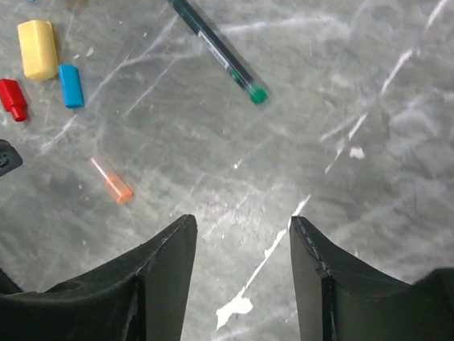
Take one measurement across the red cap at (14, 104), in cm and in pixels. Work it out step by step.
Physical size ≈ 3.6 cm
Endpoints: (3, 78), (22, 121)
Size in pixels = √((22 − 3)² + (121 − 78)²) = 47 px
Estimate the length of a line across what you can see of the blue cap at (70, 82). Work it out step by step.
Physical size ≈ 3.2 cm
Endpoints: (67, 64), (74, 107)
Size in pixels = √((74 − 67)² + (107 − 64)²) = 44 px
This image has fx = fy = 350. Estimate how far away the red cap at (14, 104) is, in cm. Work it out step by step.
Depth = focal length × physical size / size in pixels = 350 × 3.6 / 47 = 26.8 cm
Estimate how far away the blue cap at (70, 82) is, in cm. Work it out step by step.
Depth = focal length × physical size / size in pixels = 350 × 3.2 / 44 = 25.5 cm
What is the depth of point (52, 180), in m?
0.280
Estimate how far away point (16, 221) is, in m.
0.297
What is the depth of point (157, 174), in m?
0.247
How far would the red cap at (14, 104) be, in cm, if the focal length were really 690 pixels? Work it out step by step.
Depth = focal length × physical size / size in pixels = 690 × 3.6 / 47 = 52.9 cm
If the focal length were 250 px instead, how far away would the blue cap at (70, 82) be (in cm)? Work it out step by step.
Depth = focal length × physical size / size in pixels = 250 × 3.2 / 44 = 18.2 cm
